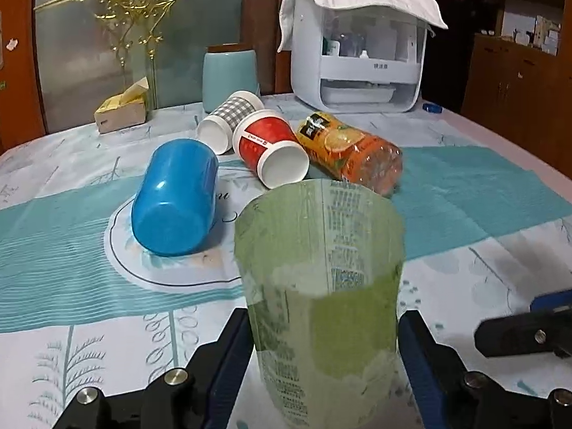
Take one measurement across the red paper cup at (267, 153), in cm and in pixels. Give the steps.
Actual size ≈ 5.7 cm
Edge pixels: (252, 169), (292, 131)
Apparent size = sqrt((292 - 252)^2 + (169 - 131)^2) = 55 px
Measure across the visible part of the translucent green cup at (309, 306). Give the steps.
Actual size ≈ 5.1 cm
Edge pixels: (247, 306), (395, 306)
Apparent size = 395 - 247 = 148 px
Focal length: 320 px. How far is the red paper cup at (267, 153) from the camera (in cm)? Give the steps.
Distance = focal length * actual size / apparent size = 320 * 5.7 / 55 = 33.2 cm
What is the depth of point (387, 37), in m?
0.537
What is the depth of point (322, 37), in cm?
47.7
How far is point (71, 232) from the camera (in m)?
0.247
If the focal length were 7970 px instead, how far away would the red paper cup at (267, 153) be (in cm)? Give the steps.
Distance = focal length * actual size / apparent size = 7970 * 5.7 / 55 = 826.0 cm
